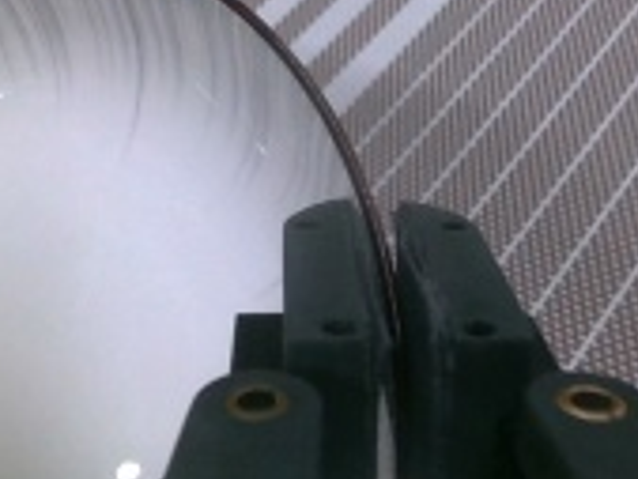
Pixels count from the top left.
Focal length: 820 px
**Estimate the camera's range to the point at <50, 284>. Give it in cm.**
The camera is 17.3 cm from the point at <50, 284>.

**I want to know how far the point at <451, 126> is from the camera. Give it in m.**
Maybe 0.213 m.

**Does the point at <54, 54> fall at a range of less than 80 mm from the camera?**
nope

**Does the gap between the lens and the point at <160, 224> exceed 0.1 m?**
yep

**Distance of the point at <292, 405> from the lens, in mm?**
Close to 70 mm.

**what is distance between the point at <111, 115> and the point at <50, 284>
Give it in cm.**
Approximately 3.8 cm.

